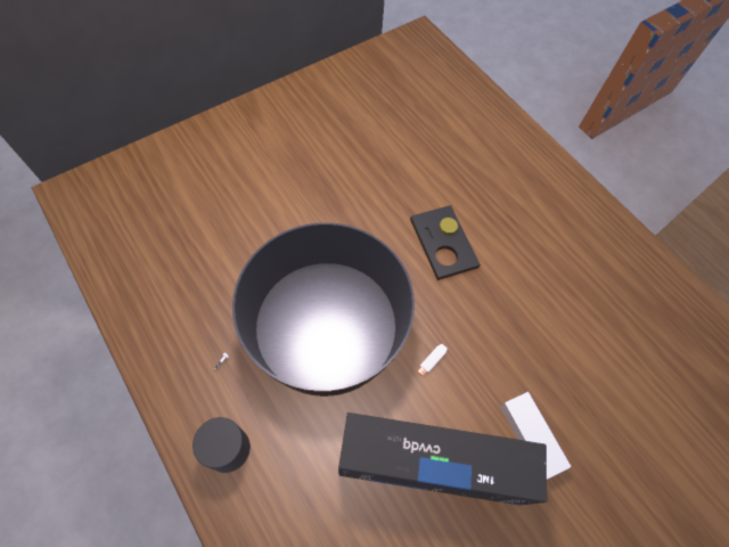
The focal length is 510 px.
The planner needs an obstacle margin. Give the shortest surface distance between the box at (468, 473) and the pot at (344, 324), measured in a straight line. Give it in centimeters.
2.4 cm

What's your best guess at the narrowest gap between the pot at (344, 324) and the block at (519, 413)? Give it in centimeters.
12.9 cm

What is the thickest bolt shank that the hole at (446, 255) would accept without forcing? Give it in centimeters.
2.9 cm

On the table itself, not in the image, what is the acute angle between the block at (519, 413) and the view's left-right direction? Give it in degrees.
66 degrees

